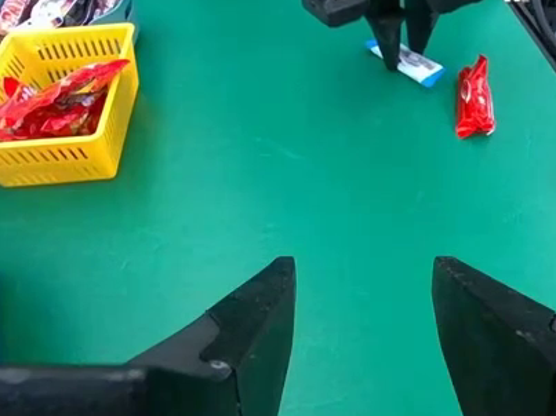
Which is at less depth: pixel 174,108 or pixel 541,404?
Pixel 541,404
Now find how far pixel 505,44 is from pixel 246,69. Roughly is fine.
About 269 mm
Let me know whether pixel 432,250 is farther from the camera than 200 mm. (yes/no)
Yes
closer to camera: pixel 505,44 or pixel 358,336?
Pixel 358,336
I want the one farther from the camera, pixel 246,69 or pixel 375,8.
Pixel 246,69
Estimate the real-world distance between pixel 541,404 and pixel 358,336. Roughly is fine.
About 218 mm
